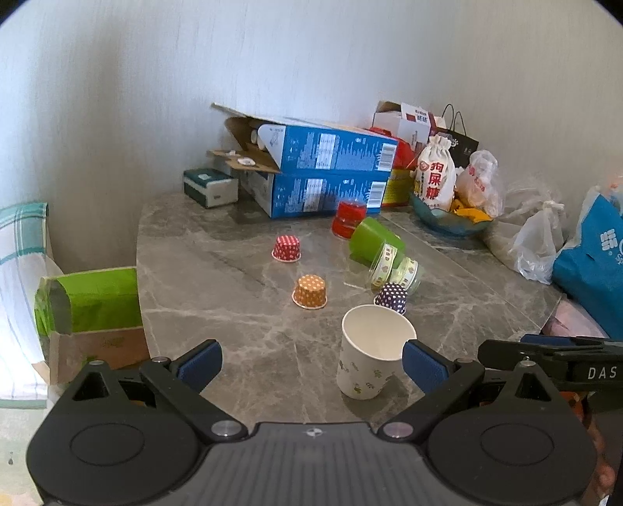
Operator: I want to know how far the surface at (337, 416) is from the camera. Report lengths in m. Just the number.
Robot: 0.259
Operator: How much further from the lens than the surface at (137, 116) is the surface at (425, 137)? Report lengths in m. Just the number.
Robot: 0.341
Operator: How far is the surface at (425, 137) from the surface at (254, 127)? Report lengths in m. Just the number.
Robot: 0.595
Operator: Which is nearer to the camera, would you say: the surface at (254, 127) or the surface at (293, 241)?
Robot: surface at (293, 241)
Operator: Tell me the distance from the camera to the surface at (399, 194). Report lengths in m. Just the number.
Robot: 0.805
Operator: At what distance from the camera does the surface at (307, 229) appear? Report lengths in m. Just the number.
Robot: 0.599
